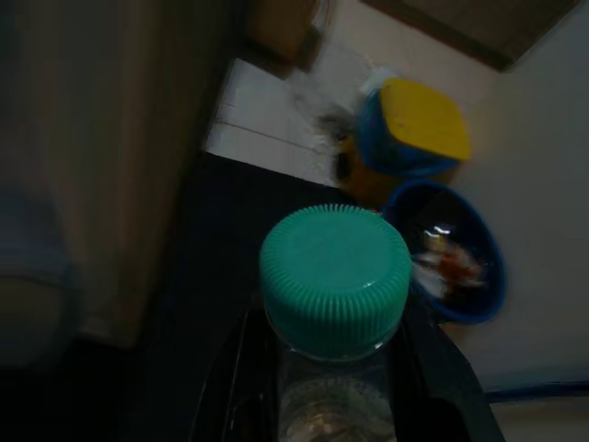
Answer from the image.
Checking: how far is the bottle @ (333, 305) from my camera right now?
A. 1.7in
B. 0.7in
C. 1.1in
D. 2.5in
D
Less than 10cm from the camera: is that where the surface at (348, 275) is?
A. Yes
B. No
A
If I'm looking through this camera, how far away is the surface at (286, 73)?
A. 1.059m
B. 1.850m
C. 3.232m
A
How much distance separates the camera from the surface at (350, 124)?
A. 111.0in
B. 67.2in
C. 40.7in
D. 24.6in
C
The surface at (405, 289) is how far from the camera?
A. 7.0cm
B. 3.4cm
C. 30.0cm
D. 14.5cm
A
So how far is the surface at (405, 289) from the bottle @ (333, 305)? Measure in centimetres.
1.6cm
